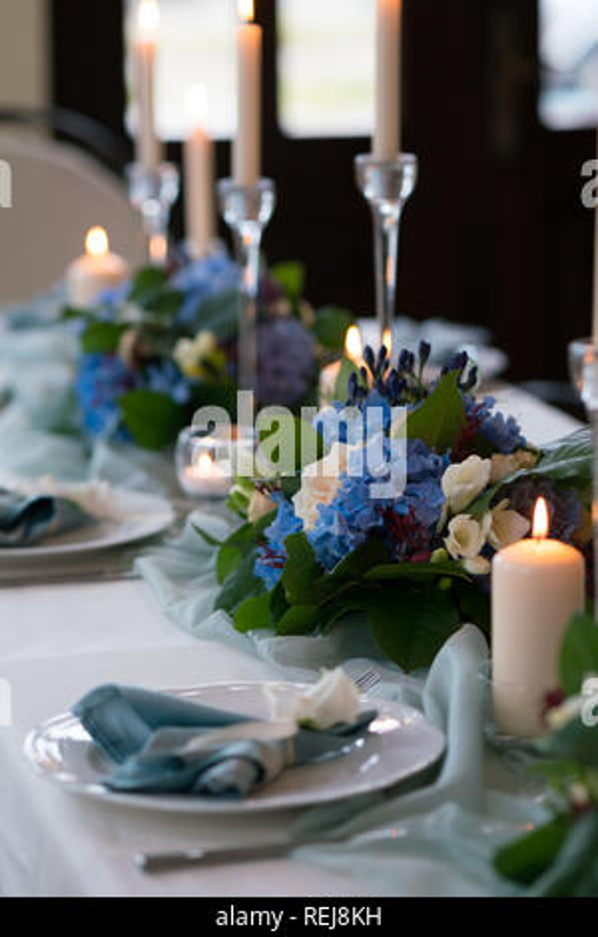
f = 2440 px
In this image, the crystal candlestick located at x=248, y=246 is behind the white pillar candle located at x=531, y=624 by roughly 95 cm.
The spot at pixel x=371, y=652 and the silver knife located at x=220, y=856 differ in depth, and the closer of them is the silver knife located at x=220, y=856.
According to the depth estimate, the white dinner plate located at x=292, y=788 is 157 cm from the camera.
